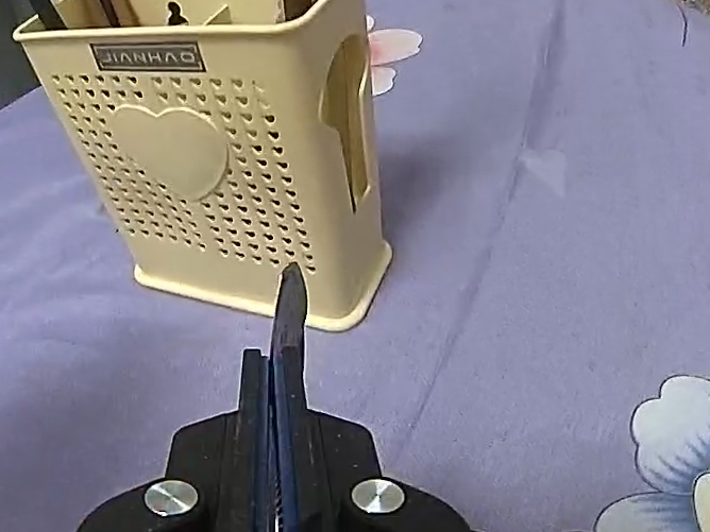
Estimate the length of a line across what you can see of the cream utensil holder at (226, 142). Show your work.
True size ≈ 13.4 cm
Edges: (82, 162), (374, 136)
Apparent size = √((374 - 82)² + (162 - 136)²) = 293 px
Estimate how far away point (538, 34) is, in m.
0.460
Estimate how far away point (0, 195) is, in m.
0.452
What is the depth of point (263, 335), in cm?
30.5
